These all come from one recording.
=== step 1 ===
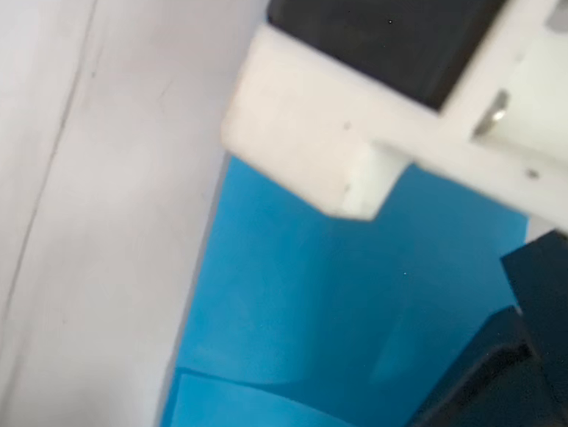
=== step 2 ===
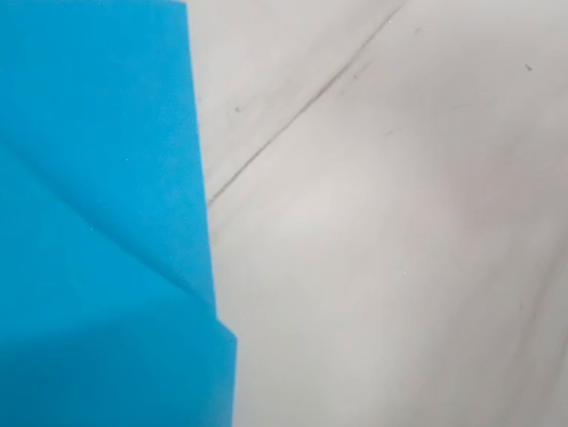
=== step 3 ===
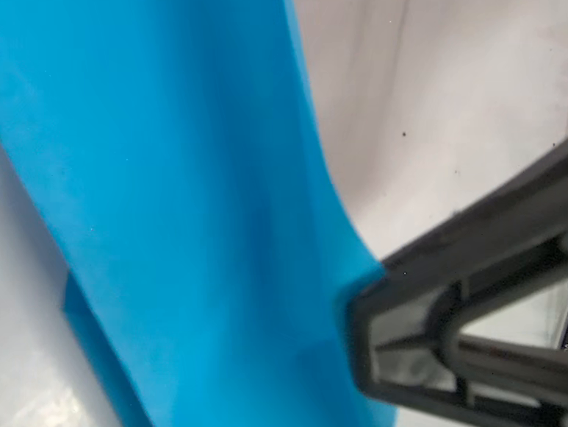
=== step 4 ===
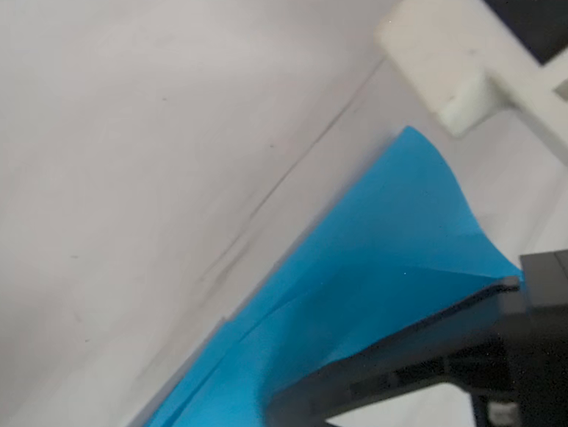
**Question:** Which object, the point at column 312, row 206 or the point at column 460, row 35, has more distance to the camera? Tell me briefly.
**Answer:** The point at column 312, row 206, by depth.

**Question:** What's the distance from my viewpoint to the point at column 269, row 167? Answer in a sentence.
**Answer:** That's 16.7 centimeters.

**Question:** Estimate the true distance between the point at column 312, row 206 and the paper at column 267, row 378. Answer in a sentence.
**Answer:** It comes to 5.7 centimeters.

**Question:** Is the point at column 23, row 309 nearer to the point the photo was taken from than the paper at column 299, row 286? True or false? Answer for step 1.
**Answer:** True

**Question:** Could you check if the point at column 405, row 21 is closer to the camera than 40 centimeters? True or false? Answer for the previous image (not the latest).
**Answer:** True

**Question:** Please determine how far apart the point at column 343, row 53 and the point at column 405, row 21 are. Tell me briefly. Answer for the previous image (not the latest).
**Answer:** About 4.7 centimeters apart.

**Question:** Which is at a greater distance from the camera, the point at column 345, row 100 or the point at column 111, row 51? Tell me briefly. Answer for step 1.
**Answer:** The point at column 111, row 51.

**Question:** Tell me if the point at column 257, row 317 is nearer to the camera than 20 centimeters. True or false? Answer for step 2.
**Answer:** True

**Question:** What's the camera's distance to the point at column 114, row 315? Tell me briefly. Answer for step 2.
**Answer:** Close to 8.7 centimeters.

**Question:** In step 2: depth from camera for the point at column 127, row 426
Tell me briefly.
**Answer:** 8.7 centimeters.

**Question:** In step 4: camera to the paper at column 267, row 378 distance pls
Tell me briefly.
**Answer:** Roughly 16.0 centimeters.

